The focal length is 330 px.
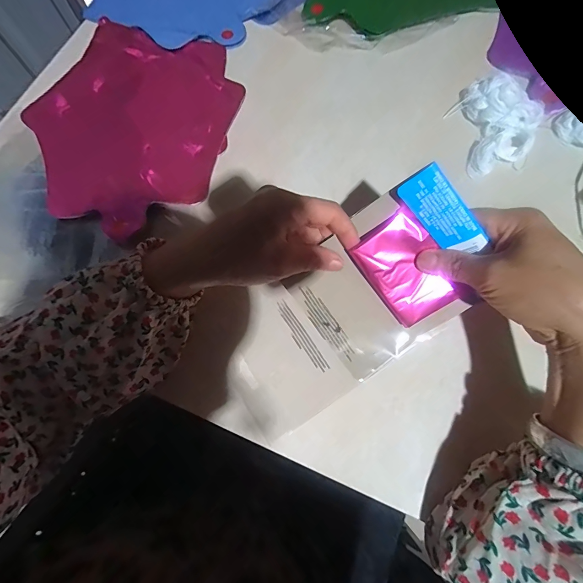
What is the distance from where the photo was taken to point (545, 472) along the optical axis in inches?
7.80

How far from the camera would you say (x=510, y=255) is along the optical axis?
0.208m

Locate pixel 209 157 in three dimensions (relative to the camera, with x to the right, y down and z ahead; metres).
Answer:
(-0.089, -0.145, 0.362)

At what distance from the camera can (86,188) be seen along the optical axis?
1.147ft

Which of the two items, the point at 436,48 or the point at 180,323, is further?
the point at 436,48

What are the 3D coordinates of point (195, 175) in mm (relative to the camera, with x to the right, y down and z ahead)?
(-102, -124, 356)

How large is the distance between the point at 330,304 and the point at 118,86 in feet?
1.202

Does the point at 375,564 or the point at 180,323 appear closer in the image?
the point at 180,323

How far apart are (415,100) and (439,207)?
0.222 meters

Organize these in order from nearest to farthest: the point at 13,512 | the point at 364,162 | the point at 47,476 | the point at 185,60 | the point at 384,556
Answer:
1. the point at 13,512
2. the point at 47,476
3. the point at 364,162
4. the point at 185,60
5. the point at 384,556

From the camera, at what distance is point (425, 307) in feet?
0.878

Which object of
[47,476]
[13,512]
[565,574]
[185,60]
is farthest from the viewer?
[185,60]

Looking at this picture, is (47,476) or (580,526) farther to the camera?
(47,476)

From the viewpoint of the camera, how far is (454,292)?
26.2cm

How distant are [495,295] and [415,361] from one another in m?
0.098

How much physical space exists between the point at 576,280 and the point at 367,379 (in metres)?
0.159

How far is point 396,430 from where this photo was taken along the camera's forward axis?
0.272 meters

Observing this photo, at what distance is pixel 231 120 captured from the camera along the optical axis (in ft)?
1.239

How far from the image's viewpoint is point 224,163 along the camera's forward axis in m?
0.364

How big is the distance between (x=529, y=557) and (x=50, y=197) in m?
0.485

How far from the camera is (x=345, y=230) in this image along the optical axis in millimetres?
252

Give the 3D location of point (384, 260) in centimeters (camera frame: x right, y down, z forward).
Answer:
(7.2, -2.4, 25.8)

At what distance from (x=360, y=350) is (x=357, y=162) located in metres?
0.209
